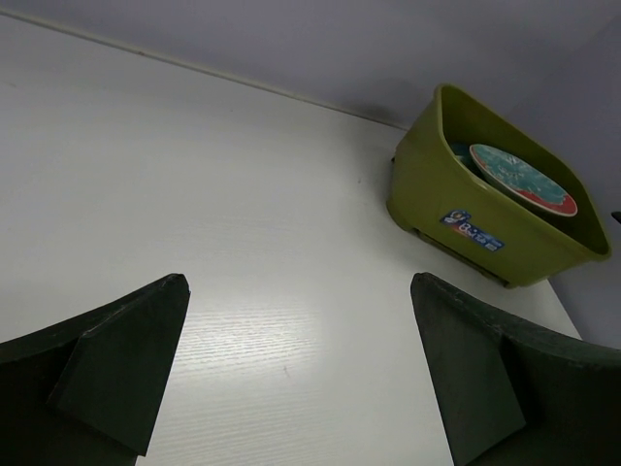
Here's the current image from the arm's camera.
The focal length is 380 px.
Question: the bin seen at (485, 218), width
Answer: My estimate is 36.0 cm.

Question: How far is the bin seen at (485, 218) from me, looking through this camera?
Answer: It's about 59.0 cm away.

